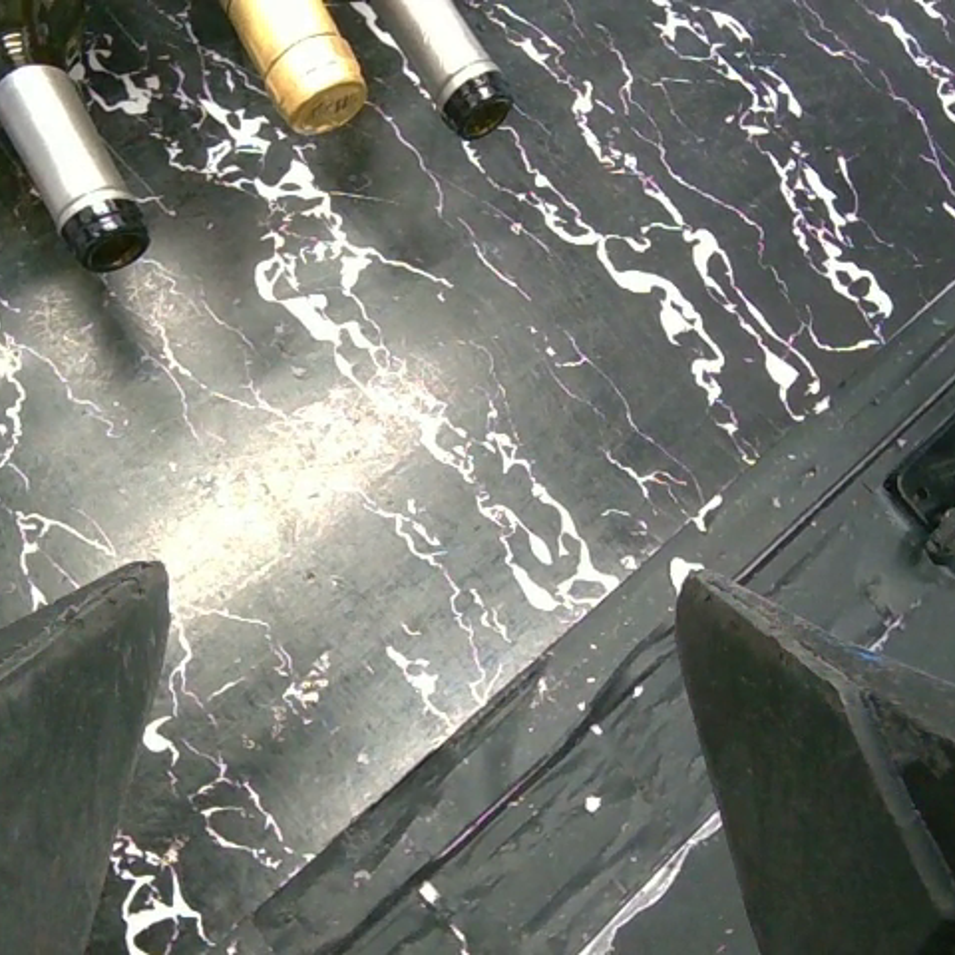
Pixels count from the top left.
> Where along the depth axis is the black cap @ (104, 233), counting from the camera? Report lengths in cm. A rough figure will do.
I'd estimate 29 cm.
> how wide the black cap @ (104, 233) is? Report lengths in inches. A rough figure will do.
Roughly 1 in.
